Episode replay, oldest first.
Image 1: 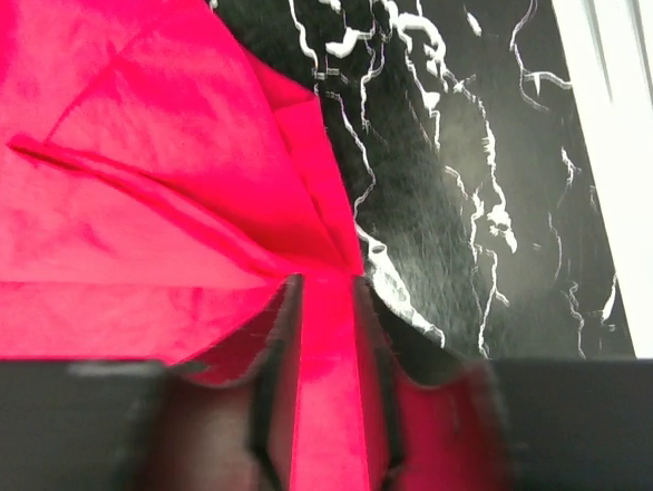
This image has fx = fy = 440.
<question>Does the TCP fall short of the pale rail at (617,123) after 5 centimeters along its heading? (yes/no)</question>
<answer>yes</answer>
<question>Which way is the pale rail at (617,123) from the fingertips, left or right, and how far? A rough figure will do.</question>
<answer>right by 15 centimeters</answer>
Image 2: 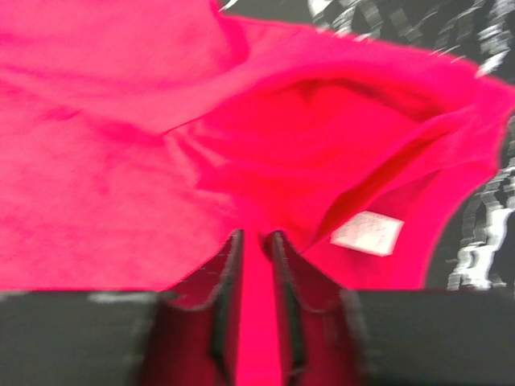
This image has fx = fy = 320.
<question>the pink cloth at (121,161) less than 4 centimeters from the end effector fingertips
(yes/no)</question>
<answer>no</answer>
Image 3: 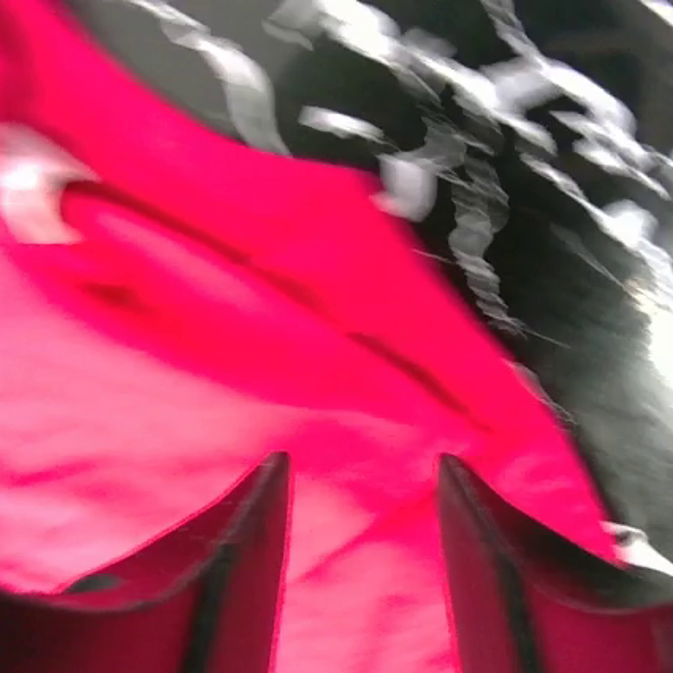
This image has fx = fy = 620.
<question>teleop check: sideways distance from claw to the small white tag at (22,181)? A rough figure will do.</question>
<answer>left by 9 centimeters</answer>
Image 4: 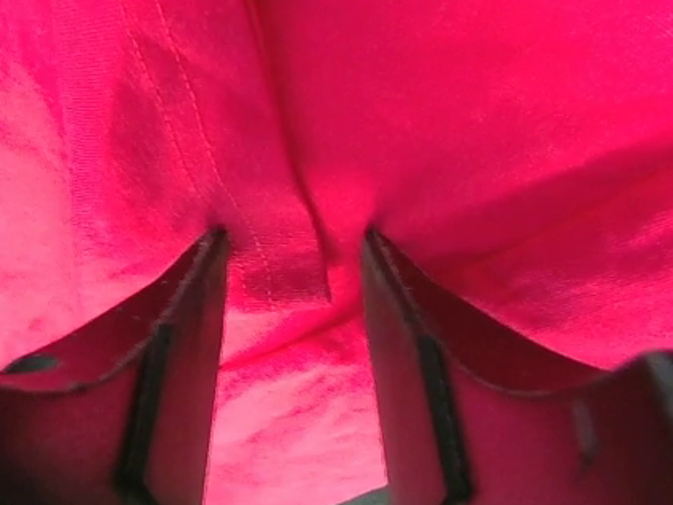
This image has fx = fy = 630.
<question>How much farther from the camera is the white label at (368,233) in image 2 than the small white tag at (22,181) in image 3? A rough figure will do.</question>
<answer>4 centimeters</answer>
